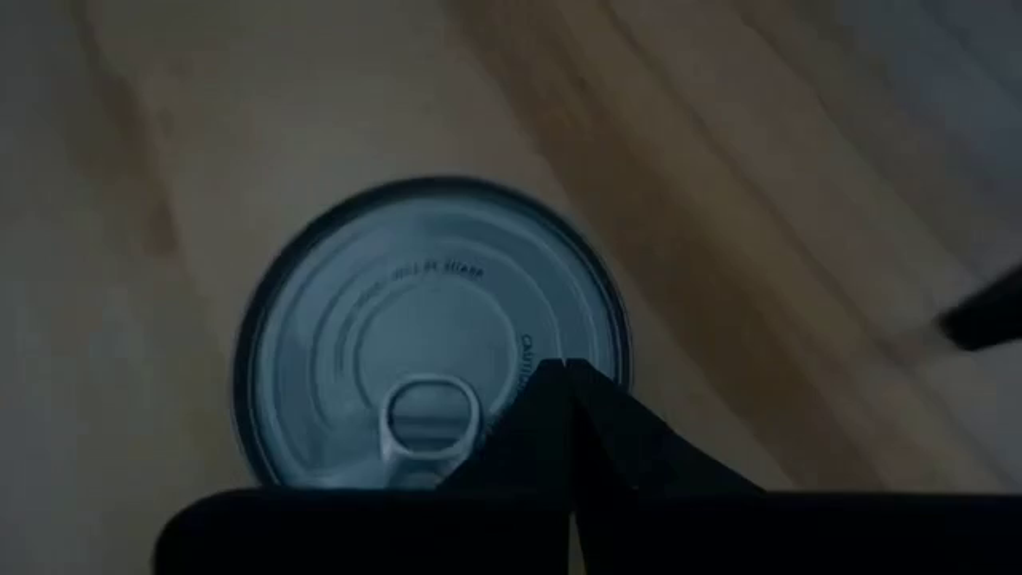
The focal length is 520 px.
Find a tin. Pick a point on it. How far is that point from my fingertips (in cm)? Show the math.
Where the fingertips would meet: pixel (565, 379), depth ≈ 10.9 cm
Tin: pixel (438, 286), depth ≈ 11.8 cm
Forward = object depth - fingertip depth = 11.8 - 10.9 = 0.9 cm
Right of the fingertips ≈ -2.8 cm
Down from the fingertips ≈ -1.9 cm
Straight-line distance = sqrt(forward^2 + right^2 + down^2) = sqrt(0.9^2 + (-2.8)^2 + (-1.9)^2) = 3.5 cm
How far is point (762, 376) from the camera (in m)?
0.12
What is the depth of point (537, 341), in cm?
11.4
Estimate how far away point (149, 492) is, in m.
0.12
